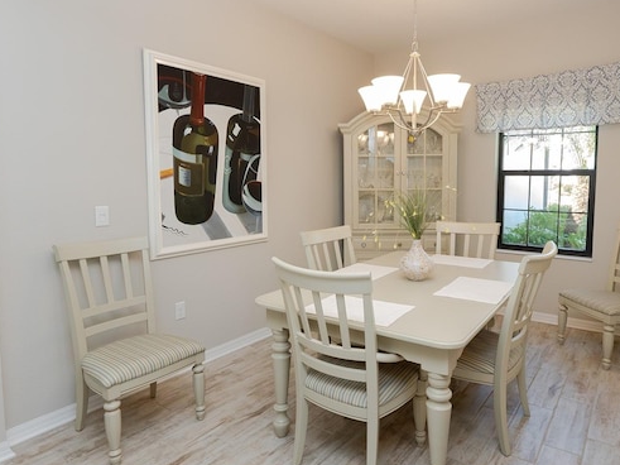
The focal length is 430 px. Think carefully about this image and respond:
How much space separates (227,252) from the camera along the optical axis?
3288 mm

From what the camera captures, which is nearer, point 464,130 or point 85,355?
point 85,355

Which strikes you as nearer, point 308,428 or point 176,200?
point 308,428

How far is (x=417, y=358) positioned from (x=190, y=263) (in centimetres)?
187

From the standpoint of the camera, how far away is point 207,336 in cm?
321

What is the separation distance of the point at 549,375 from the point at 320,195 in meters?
2.39

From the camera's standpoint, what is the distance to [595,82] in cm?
325

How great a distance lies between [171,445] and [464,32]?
13.1 feet

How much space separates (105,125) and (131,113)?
18cm

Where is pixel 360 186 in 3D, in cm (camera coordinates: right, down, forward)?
(50, -45, 413)

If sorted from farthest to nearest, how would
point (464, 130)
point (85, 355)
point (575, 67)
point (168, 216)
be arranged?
point (464, 130) → point (575, 67) → point (168, 216) → point (85, 355)

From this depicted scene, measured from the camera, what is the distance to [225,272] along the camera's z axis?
3285 millimetres

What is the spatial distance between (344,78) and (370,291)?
3232mm

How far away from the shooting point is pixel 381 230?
4.11 m

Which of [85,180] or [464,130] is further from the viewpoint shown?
[464,130]

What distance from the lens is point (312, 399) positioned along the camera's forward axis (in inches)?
75.3

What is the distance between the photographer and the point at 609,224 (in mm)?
3389

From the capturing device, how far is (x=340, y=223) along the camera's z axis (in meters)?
4.36

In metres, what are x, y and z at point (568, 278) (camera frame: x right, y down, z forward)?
(2.31, 0.41, 3.64)

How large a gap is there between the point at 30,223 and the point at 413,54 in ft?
7.36

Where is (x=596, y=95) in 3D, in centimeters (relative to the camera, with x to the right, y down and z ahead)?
(234, -112, 325)

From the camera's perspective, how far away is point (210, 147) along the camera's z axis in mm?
3060

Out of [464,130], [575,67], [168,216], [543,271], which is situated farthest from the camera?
[464,130]
